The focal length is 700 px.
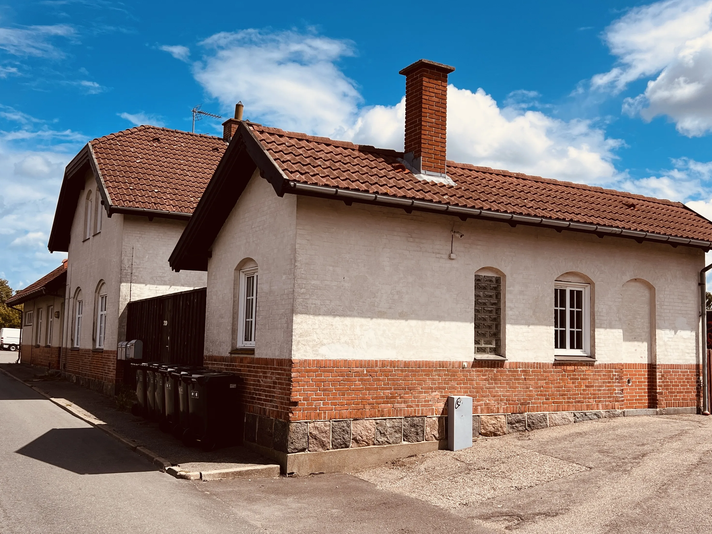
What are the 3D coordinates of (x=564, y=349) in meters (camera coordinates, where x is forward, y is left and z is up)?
(12.37, -3.72, -1.48)

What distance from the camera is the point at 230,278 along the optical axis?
12.2 meters

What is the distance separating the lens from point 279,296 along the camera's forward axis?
10.2m

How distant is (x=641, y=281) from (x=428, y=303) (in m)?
4.90

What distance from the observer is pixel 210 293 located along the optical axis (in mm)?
13142

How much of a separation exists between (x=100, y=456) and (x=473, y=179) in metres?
7.67

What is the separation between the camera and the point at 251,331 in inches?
462

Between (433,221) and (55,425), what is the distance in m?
8.28

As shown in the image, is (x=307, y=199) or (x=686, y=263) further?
(x=686, y=263)

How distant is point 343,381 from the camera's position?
10032 millimetres

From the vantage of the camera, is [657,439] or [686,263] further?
[686,263]

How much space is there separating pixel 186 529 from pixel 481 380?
5.96 meters

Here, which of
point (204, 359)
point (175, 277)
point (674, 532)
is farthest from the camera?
point (175, 277)

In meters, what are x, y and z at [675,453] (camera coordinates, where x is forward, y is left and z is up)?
(9.51, -4.41, -2.58)

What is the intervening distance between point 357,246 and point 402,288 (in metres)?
1.00

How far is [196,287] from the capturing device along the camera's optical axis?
18.6m

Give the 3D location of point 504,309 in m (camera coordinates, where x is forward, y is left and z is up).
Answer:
(11.62, -2.49, -0.72)

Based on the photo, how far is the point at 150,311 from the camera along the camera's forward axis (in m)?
16.5

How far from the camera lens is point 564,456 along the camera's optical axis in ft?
32.0

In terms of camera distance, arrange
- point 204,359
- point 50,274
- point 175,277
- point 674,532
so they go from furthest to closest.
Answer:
point 50,274 > point 175,277 > point 204,359 > point 674,532

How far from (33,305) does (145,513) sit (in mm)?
30183

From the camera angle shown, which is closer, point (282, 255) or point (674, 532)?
point (674, 532)

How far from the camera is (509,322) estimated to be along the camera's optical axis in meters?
11.6
